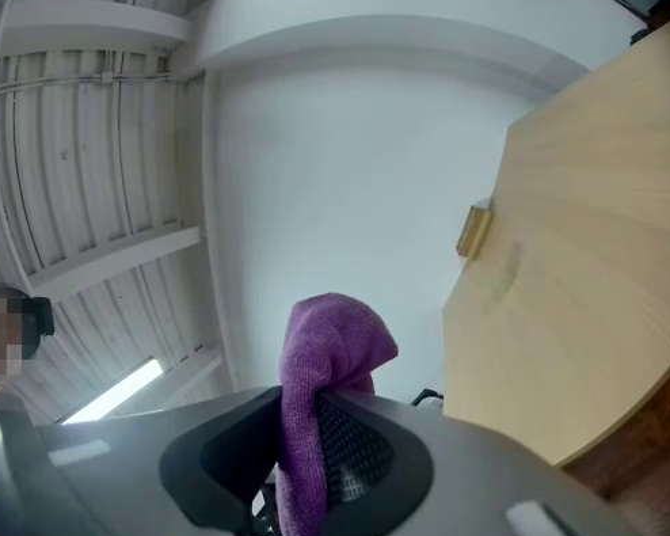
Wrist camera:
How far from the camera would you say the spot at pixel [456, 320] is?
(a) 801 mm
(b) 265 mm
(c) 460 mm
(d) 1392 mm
a
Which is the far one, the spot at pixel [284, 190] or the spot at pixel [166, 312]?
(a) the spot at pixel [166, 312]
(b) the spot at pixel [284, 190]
a
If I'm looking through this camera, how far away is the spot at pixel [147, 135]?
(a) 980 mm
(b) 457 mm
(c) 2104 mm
a
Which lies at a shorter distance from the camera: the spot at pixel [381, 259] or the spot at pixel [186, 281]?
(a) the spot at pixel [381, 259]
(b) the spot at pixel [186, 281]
a
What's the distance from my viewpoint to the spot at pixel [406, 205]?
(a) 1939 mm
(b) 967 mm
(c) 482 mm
b
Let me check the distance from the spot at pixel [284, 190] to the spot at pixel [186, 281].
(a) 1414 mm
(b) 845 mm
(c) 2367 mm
a
